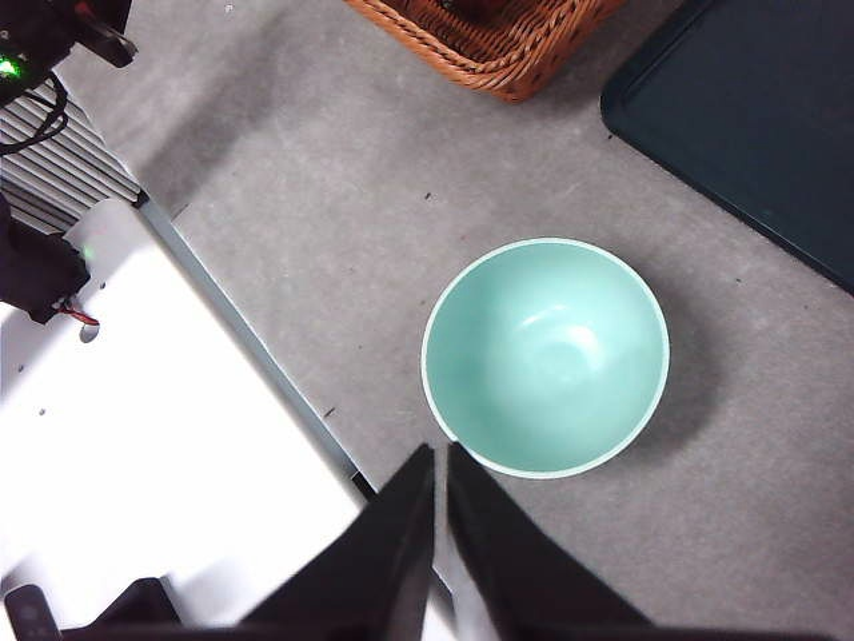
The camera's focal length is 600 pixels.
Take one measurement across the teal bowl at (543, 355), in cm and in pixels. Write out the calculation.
Real size ≈ 11.8 cm
Edges: (460, 273), (629, 442)
Size in pixels = √((629 - 460)² + (442 - 273)²) = 239 px
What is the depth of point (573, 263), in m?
0.32
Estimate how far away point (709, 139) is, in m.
0.35
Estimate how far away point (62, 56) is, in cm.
37.8
